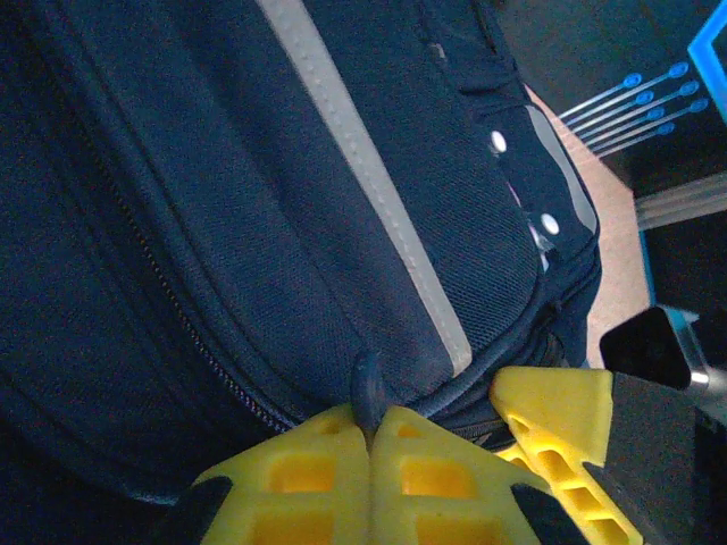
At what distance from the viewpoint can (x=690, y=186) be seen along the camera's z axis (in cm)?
65.8

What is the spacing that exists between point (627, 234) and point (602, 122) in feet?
0.58

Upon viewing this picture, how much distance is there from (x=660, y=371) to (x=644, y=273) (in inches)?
20.95

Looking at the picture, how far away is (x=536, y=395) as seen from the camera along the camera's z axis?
0.488ft

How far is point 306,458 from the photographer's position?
0.230ft

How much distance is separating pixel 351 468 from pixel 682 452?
4.99 inches

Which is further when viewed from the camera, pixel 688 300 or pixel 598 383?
pixel 688 300

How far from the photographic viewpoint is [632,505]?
0.12 metres

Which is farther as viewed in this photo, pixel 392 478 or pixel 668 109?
pixel 668 109

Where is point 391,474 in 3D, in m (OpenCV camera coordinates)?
(0.004, 0.030, 0.065)

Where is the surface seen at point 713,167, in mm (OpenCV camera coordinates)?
(502, -150, 626)

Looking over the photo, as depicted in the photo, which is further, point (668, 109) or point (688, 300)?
point (688, 300)

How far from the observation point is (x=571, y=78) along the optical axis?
0.49 metres

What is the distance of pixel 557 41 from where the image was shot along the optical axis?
0.45 meters

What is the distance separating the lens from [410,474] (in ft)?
0.23

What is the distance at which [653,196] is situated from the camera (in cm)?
69.1

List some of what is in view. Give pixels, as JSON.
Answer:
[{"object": "student bag", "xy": [285, 227]}]

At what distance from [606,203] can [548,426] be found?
55.4cm
